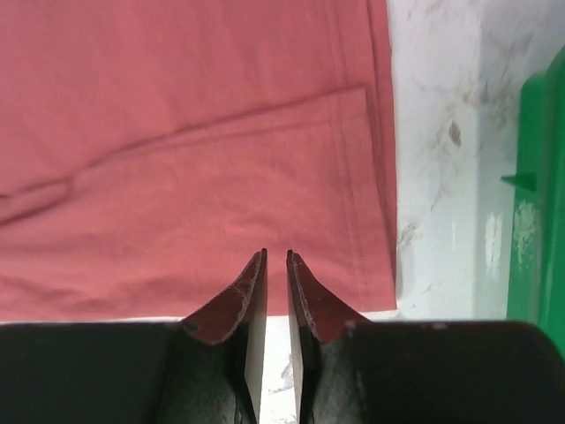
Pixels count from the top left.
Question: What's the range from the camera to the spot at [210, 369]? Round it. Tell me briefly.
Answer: Around 5 centimeters.

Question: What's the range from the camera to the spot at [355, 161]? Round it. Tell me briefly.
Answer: Around 20 centimeters.

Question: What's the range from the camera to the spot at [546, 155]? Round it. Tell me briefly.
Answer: Around 13 centimeters.

